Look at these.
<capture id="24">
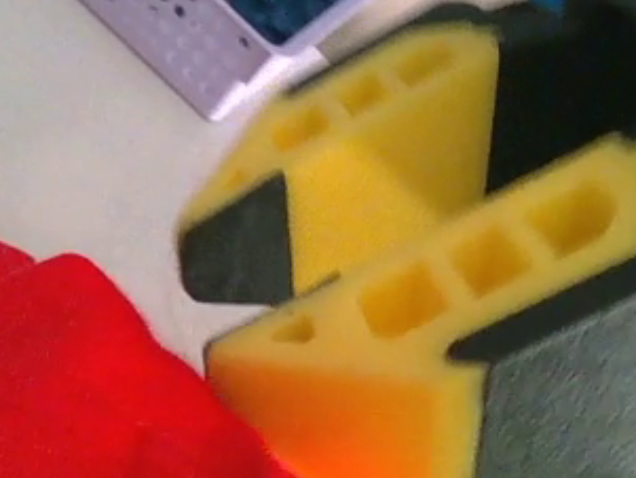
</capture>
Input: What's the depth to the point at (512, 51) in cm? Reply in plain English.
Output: Relative to the camera, the point at (512, 51) sits at a depth of 14.4 cm.
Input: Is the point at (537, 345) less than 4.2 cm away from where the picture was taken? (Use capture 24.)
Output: No
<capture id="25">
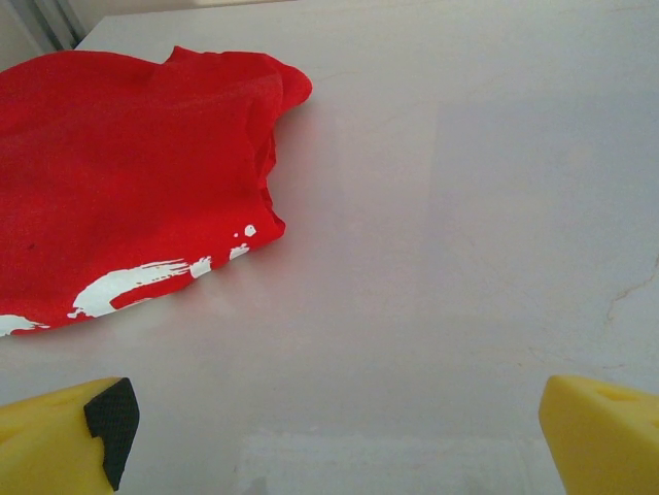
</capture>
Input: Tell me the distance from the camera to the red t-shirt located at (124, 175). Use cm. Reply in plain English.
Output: The distance from the camera to the red t-shirt located at (124, 175) is 17.0 cm.
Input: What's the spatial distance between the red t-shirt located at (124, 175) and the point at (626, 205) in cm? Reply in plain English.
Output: The real-world distance between the red t-shirt located at (124, 175) and the point at (626, 205) is approximately 23.1 cm.
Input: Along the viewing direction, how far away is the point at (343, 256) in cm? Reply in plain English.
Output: From where the picture was taken, the point at (343, 256) is about 19.0 cm away.
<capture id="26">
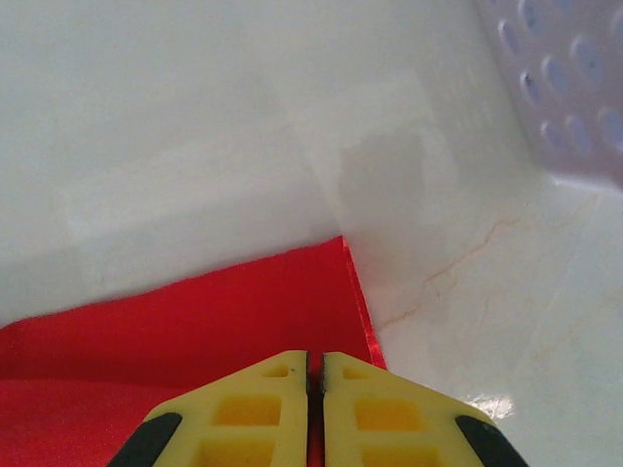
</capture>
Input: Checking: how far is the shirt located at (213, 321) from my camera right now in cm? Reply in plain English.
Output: The shirt located at (213, 321) lies at roughly 13.2 cm from the camera.
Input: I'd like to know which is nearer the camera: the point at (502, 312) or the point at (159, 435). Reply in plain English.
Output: Looking at the point at (502, 312) and the point at (159, 435), the camera sits closer to the point at (159, 435).
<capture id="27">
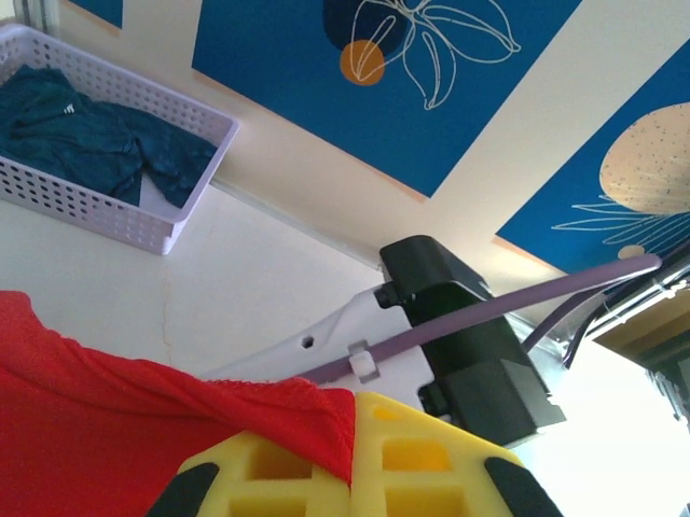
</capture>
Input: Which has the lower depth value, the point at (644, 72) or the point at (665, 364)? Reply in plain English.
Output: In the comparison between the point at (644, 72) and the point at (665, 364), the closer to the camera is the point at (644, 72).
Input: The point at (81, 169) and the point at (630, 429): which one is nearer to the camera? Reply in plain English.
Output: Comparing how far the point at (81, 169) and the point at (630, 429) are from the camera, the nearer is the point at (81, 169).
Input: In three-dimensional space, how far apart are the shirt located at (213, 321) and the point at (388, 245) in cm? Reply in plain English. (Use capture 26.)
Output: The vector from the shirt located at (213, 321) to the point at (388, 245) has a length of 6.5 cm.
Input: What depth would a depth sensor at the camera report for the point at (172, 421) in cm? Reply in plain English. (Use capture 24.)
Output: The camera sees the point at (172, 421) at a depth of 10.5 cm.
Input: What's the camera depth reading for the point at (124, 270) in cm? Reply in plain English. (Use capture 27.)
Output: Looking through the camera, the point at (124, 270) is about 52.5 cm away.
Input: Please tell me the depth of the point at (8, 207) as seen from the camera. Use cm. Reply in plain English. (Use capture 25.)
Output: The depth of the point at (8, 207) is 17.4 cm.
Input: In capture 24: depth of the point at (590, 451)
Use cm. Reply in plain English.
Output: The point at (590, 451) is at a depth of 10.5 cm.
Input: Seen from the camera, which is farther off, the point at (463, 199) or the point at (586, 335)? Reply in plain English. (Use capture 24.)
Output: Between the point at (463, 199) and the point at (586, 335), the greater distance from the camera belongs to the point at (463, 199).
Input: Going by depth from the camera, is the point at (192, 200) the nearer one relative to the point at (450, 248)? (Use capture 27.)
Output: Yes
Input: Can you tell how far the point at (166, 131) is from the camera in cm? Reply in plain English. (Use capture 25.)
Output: From the lens, the point at (166, 131) is about 17.8 cm away.
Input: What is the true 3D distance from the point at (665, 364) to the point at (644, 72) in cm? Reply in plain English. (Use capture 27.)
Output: Between the point at (665, 364) and the point at (644, 72), the distance is 75.4 cm.
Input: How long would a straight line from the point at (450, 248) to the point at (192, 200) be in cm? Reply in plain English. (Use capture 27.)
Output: From the point at (450, 248) to the point at (192, 200) it is 42.7 cm.
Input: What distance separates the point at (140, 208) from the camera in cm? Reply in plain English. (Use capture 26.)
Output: The distance between the lens and the point at (140, 208) is 15.4 cm.
